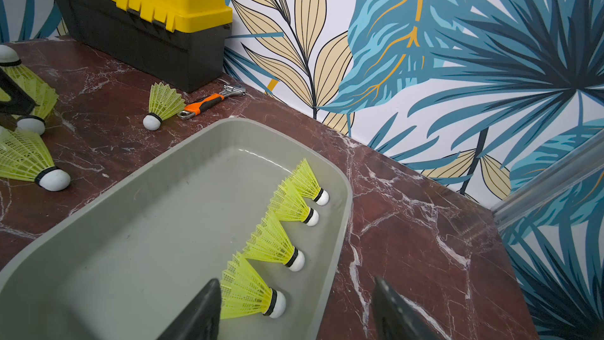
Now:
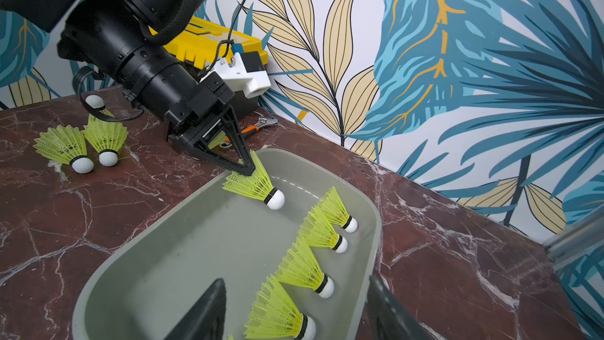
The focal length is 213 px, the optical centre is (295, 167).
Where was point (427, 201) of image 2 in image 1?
[395, 173]
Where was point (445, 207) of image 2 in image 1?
[411, 178]
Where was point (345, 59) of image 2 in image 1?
[318, 23]
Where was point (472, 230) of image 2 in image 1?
[433, 199]
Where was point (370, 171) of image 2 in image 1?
[342, 145]
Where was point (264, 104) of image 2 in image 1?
[230, 71]
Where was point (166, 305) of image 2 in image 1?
[115, 293]
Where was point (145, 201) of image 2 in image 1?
[85, 177]
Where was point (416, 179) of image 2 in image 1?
[385, 152]
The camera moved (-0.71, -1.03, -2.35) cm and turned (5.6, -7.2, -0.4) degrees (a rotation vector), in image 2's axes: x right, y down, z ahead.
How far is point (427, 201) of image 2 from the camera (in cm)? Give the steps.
In image 1: (395, 173)
Lens distortion: small
With the camera's turn undone = (395, 173) rotated by (-5.6, 7.2, 0.4) degrees = (431, 196)
Shift in y = 196 - 201 = -5 px, too small to triangulate
Estimated depth ≈ 50.2 cm
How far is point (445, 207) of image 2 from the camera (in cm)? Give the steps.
In image 1: (411, 178)
Lens distortion: small
With the camera's turn undone = (411, 178) rotated by (-5.6, 7.2, 0.4) degrees = (450, 202)
Shift in x = 450 - 445 = 5 px, too small to triangulate
Estimated depth ≈ 50.0 cm
